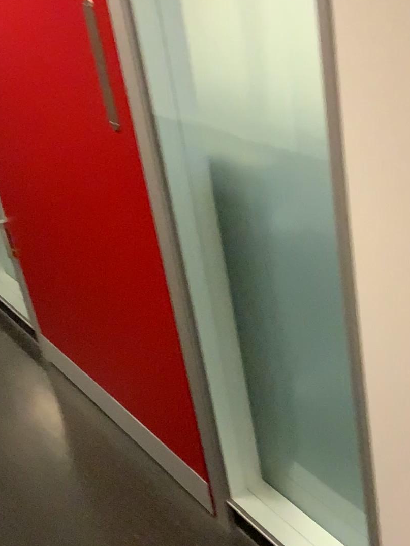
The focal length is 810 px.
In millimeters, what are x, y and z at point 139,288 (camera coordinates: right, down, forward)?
(-135, 33, 1665)

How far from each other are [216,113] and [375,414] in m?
0.56

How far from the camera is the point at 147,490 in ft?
6.36

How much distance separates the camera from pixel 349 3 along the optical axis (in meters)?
0.86

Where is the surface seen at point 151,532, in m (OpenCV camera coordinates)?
(-0.12, 0.58, 1.81)

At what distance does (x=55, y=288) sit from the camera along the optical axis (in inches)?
85.5

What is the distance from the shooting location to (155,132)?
1379 mm

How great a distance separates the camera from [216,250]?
1504 mm

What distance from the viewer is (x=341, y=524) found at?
1543 mm

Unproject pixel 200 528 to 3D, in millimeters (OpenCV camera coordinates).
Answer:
(-10, 570, 1800)

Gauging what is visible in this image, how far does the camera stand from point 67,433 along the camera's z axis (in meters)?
2.20

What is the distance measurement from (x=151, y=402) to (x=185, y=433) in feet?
0.41

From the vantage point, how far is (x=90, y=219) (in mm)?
1754

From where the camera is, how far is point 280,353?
1.49 m
